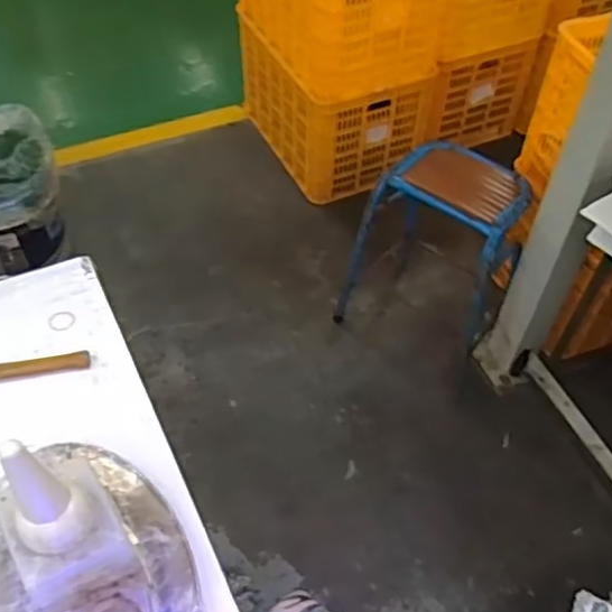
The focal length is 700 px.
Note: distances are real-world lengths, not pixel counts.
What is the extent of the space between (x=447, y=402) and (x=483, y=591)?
20.28 inches

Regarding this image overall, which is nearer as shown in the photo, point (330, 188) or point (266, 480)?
point (266, 480)

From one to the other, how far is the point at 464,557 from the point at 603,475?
37.2 centimetres

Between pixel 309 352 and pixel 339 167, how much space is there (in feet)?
1.921

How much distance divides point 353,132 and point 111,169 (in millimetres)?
762

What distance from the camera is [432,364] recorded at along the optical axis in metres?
1.895

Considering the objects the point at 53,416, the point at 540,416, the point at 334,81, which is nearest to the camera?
the point at 53,416

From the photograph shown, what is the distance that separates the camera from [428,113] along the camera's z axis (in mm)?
2189

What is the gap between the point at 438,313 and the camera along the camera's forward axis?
75.06 inches

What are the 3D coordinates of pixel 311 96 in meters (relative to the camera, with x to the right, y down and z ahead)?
(0.016, -0.583, 2.033)

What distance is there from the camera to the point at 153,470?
2.636 ft

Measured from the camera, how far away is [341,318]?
192.2 cm

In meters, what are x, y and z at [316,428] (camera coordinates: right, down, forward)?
(0.027, 0.310, 1.719)

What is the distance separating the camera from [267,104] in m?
2.321

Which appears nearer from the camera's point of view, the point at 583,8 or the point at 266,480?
the point at 266,480

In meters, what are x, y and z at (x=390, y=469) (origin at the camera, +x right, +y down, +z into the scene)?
(0.206, 0.399, 1.659)

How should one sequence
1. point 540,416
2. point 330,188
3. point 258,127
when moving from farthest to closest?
point 258,127
point 330,188
point 540,416

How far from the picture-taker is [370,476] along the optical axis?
164.0 cm

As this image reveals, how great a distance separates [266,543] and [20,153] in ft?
3.809

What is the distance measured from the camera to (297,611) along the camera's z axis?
2.345 ft

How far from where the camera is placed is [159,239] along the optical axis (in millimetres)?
2243

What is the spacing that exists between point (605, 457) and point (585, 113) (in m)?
0.764

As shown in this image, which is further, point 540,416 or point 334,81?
point 334,81
